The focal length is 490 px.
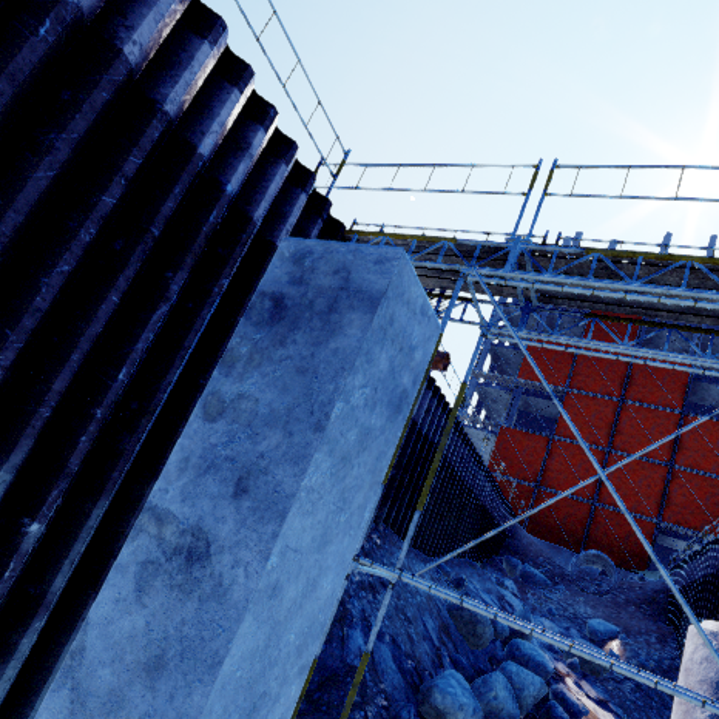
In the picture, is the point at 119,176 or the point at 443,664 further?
the point at 443,664

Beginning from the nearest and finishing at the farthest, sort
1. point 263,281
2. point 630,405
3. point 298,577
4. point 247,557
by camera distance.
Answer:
point 247,557 < point 298,577 < point 263,281 < point 630,405

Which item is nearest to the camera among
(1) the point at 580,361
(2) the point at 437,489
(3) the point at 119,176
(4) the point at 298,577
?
(4) the point at 298,577

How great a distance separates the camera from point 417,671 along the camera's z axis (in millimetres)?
8705

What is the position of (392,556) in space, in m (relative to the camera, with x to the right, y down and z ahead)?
(0.77, 4.52, 10.88)

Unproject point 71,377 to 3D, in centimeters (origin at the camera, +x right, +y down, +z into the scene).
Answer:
(-263, 19, 473)

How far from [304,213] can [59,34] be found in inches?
135

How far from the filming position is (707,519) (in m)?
29.4

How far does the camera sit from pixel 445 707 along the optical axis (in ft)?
24.3

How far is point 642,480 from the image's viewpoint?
31897 millimetres

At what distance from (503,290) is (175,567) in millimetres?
6869

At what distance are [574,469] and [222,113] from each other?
3466 centimetres

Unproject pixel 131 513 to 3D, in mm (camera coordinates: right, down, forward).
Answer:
(-2495, 1717, 5490)

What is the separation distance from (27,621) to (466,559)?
16.0 m

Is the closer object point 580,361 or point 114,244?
point 114,244

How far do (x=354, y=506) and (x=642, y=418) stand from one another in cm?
3794

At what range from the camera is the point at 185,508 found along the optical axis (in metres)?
1.79

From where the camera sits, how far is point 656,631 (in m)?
17.8

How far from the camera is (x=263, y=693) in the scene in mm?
1669

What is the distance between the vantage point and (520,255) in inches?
266

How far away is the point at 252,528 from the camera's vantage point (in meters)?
1.65

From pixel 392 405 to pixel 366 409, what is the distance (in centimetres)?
22
